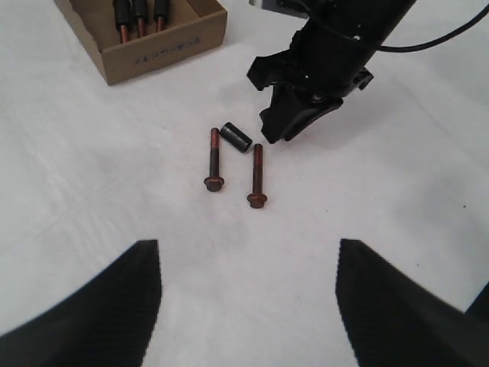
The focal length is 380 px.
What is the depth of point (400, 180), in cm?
42.0
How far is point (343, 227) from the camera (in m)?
0.382
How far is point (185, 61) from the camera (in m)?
0.437
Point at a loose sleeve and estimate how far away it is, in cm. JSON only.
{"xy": [236, 137], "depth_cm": 38.7}
